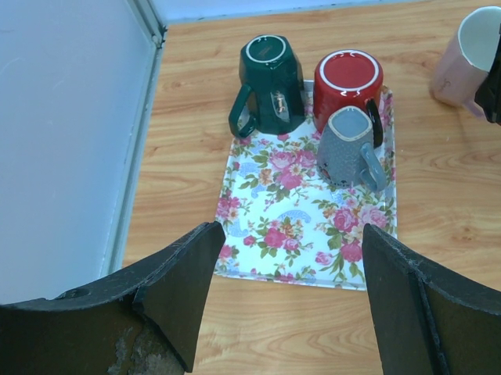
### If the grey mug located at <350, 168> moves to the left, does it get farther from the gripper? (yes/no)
no

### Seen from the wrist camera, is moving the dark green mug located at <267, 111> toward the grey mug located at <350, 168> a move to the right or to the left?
right

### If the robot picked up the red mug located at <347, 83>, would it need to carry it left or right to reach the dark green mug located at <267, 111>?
left

